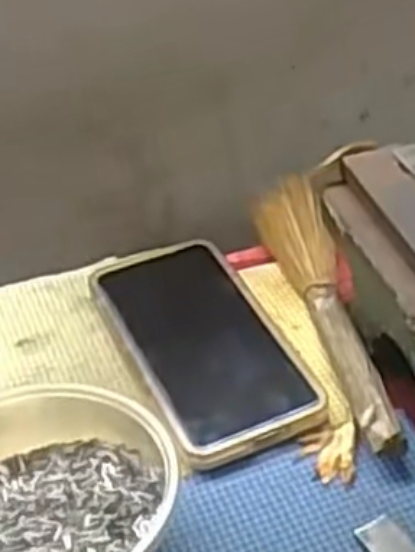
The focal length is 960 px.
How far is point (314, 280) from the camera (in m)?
0.516
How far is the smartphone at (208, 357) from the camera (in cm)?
50.4
